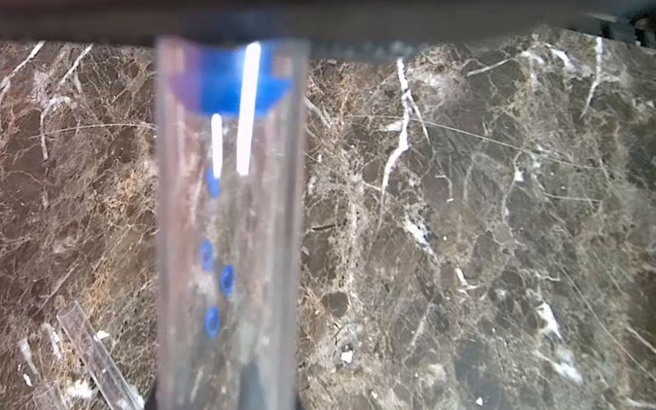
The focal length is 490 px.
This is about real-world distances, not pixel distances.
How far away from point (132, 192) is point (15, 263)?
0.306 feet

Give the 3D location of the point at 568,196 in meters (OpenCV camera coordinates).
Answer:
(0.171, -0.011, 0.423)

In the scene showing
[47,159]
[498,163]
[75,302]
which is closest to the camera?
[75,302]

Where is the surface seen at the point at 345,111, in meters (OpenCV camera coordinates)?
(0.013, -0.074, 0.419)

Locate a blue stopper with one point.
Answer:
[225, 84]

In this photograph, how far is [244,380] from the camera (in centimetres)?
6.9

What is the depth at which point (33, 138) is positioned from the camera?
356 mm

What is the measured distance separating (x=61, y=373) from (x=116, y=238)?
0.086 meters

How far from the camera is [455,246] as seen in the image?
390 mm

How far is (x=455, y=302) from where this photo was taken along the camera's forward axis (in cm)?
37.4

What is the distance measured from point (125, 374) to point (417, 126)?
0.279 m

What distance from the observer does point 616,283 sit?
0.401 m

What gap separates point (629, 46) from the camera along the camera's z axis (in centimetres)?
49.7

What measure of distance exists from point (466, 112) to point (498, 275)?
4.98 inches

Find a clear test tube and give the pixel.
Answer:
(269, 215)

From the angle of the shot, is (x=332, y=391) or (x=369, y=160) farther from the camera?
(x=369, y=160)

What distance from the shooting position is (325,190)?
388 millimetres

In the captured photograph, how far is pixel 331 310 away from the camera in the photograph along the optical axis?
13.96 inches

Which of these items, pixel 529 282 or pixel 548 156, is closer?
pixel 529 282
